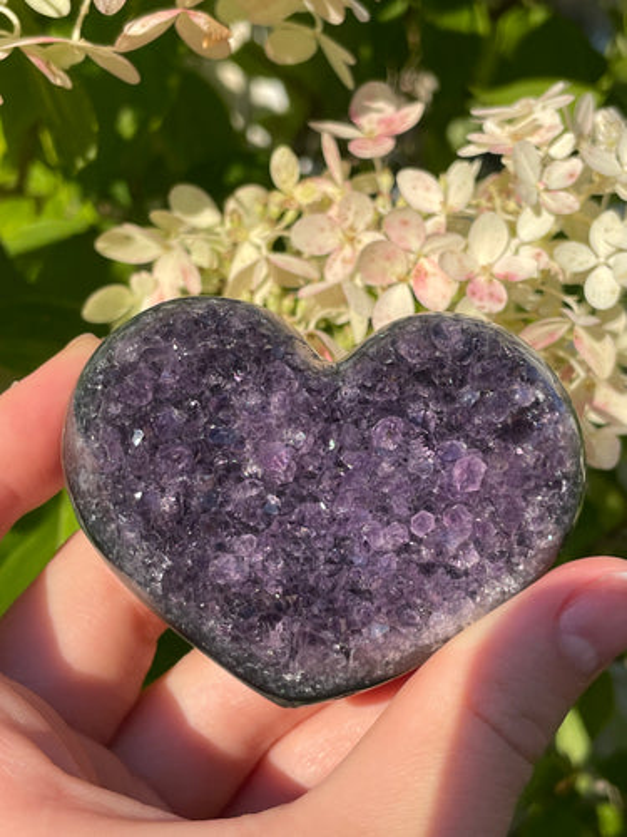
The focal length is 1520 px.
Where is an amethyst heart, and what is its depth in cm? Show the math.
Pixel: (320, 484)
Opposite edges: (69, 469), (576, 504)
Apparent span = √((576 - 69)² + (504 - 469)²) = 508 px
True span ≈ 8.4 cm
Depth = focal length × true span / apparent span = 1520 × 8.4 / 508 = 25.1 cm
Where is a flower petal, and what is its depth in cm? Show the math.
Pixel: (131, 245)
Opposite edges: (96, 243), (164, 245)
Apparent span = √((164 - 96)² + (245 - 243)²) = 68 px
True span ≈ 1.3 cm
Depth = focal length × true span / apparent span = 1520 × 1.3 / 68 = 29.1 cm
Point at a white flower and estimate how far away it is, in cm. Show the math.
Pixel: (519, 123)
Opposite edges: (458, 153), (572, 99)
Apparent span = √((572 - 458)² + (153 - 99)²) = 126 px
True span ≈ 2.2 cm
Depth = focal length × true span / apparent span = 1520 × 2.2 / 126 = 26.5 cm
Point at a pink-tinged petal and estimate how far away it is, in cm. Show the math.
Pixel: (146, 29)
Opposite edges: (116, 47), (179, 10)
Apparent span = √((179 - 116)² + (47 - 10)²) = 73 px
True span ≈ 1.2 cm
Depth = focal length × true span / apparent span = 1520 × 1.2 / 73 = 25.0 cm
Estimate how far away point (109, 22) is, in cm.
29.7
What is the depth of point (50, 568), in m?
0.306
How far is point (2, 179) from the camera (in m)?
0.313
